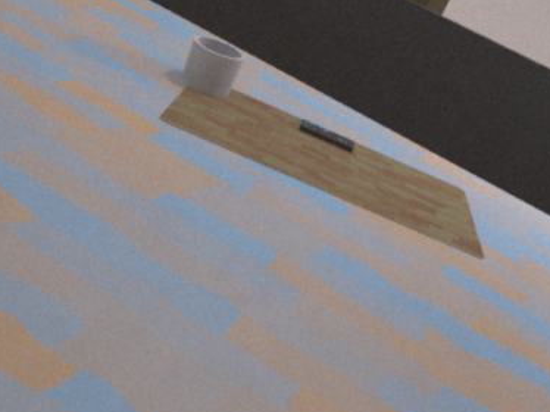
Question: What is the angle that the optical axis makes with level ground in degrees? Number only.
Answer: 24

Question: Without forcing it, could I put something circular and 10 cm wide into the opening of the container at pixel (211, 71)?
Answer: no

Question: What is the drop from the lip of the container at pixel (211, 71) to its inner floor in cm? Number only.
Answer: 5

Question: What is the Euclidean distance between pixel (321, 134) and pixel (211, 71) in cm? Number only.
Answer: 17

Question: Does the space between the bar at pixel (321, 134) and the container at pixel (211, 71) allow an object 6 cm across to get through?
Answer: yes

